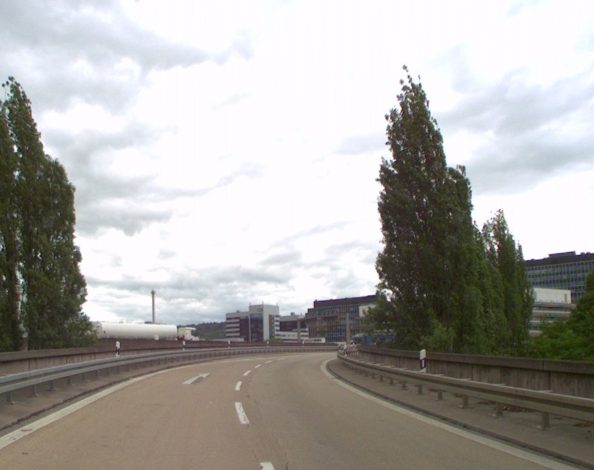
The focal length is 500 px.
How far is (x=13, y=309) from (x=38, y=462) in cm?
2516

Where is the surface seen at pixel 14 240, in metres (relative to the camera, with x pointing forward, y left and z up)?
(28.54, 17.02, -0.16)

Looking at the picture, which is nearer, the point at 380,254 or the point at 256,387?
the point at 256,387

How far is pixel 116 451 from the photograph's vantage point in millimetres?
6003

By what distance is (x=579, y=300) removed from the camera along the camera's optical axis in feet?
204

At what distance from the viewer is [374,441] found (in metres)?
7.47

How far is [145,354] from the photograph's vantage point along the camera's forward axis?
2222 centimetres

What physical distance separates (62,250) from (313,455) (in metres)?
26.7

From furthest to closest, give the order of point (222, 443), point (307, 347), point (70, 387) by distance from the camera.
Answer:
point (307, 347), point (70, 387), point (222, 443)

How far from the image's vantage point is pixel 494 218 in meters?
61.4

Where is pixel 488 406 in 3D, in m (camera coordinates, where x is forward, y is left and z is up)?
(10.98, -4.00, -3.63)

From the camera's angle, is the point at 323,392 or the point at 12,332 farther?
the point at 12,332

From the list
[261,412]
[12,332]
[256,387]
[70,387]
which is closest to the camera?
[261,412]

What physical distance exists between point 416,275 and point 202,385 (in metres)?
14.7

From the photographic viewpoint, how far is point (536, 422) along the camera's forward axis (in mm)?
8974

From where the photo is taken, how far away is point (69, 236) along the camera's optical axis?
30280 mm

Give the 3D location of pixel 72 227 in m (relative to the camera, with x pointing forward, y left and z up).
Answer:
(31.58, 14.64, 0.57)

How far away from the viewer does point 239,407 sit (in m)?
10.7

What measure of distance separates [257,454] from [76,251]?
28946mm

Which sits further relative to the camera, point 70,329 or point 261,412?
point 70,329

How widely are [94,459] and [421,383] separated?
355 inches

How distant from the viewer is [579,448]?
7040 millimetres

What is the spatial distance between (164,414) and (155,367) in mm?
13769
